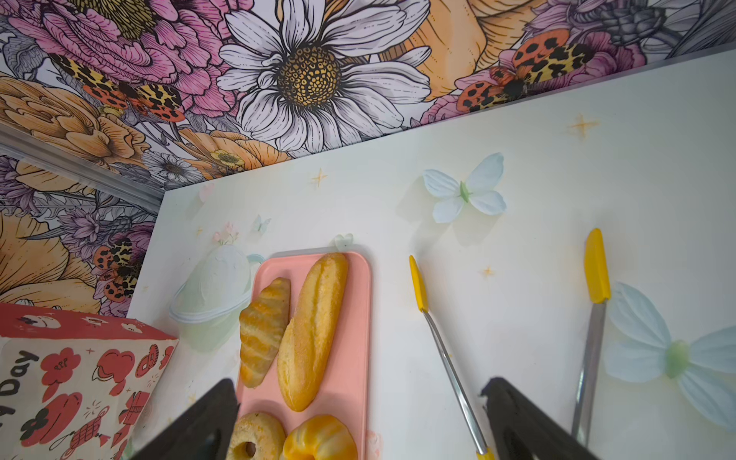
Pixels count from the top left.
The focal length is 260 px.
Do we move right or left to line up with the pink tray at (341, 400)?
left
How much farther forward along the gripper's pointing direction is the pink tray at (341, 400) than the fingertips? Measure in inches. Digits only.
5.9
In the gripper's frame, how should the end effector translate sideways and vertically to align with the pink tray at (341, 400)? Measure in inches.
left: 1.1 and down: 9.2
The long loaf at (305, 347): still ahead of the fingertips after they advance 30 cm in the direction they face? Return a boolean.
False
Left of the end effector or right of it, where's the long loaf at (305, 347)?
left
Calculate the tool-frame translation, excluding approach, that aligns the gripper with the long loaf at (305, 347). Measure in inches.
left: 2.9 and down: 6.9
